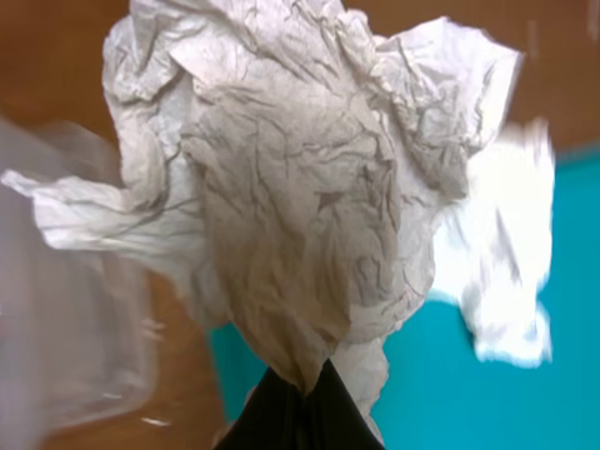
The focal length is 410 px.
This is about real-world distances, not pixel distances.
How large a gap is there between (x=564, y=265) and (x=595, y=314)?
3.5 cm

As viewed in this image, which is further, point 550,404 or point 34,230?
point 34,230

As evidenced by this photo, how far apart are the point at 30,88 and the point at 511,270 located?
36.0 cm

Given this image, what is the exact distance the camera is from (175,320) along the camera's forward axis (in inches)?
10.78

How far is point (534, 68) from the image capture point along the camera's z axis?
0.902 feet

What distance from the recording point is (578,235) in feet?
0.844

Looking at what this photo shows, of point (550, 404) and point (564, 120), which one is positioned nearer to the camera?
point (550, 404)

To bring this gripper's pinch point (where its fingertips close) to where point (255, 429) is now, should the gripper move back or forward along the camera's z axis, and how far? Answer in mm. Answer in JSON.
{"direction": "back", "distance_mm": 36}

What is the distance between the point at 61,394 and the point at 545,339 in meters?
0.316

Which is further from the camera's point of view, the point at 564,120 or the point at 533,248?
the point at 564,120

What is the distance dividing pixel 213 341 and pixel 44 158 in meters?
0.179

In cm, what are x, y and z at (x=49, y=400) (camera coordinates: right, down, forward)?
(-16.6, 11.7, 26.7)

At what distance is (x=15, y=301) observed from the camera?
28.0 centimetres

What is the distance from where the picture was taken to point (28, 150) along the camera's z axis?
29.4 cm

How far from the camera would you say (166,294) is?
276mm

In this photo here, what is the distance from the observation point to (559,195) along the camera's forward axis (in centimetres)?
26.0

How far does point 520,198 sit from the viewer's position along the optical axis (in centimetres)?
24.9

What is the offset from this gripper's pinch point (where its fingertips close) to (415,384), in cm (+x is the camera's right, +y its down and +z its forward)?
(7.4, 6.7, 16.1)

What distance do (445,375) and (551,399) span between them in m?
0.067

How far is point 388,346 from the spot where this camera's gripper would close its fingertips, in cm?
18.1

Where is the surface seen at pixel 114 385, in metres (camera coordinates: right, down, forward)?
(-0.123, 0.107, 0.268)

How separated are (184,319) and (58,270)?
9.6cm

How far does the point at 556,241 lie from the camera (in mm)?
258

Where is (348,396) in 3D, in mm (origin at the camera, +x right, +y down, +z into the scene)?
(8, 30, 70)

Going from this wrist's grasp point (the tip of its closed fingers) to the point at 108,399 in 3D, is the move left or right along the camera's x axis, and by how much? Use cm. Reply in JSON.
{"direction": "left", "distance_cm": 12.7}
